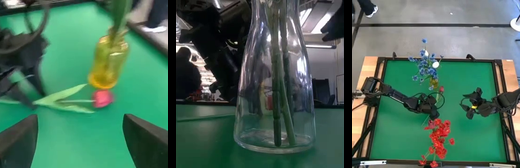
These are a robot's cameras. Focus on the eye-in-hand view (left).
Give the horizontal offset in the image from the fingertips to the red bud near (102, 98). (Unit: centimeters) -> 6.5 cm right
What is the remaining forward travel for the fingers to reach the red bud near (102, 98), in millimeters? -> around 212 mm
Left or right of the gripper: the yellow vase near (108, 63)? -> right
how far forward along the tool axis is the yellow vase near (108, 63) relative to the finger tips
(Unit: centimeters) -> around 23.5 cm
